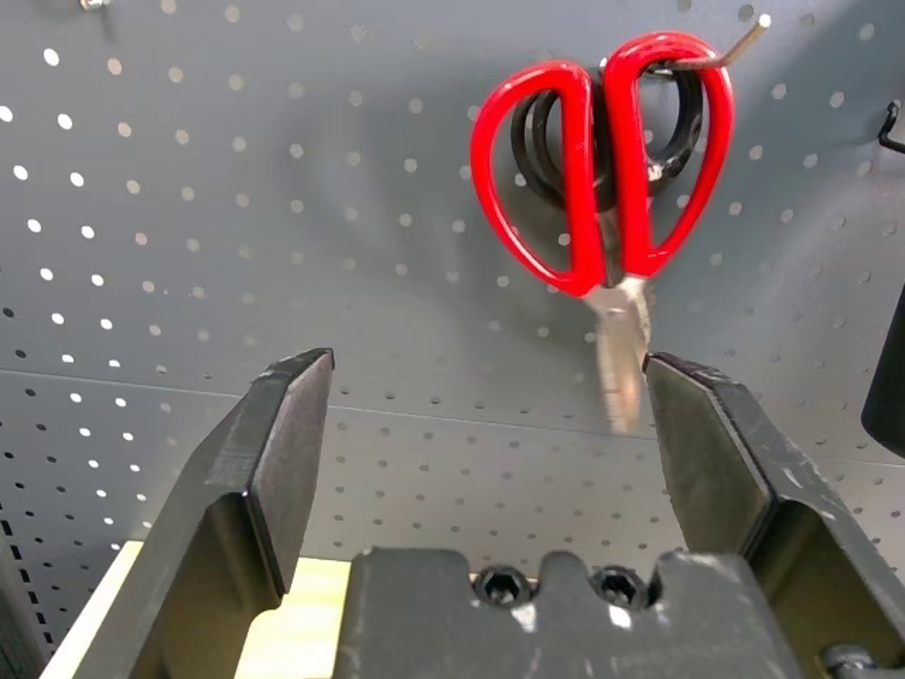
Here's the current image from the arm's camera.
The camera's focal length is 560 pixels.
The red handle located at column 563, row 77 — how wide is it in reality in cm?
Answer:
4.2 centimetres.
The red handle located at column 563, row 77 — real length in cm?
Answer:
7.6 centimetres.
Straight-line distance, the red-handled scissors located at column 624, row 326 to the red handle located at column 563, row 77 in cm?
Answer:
11.4 centimetres.
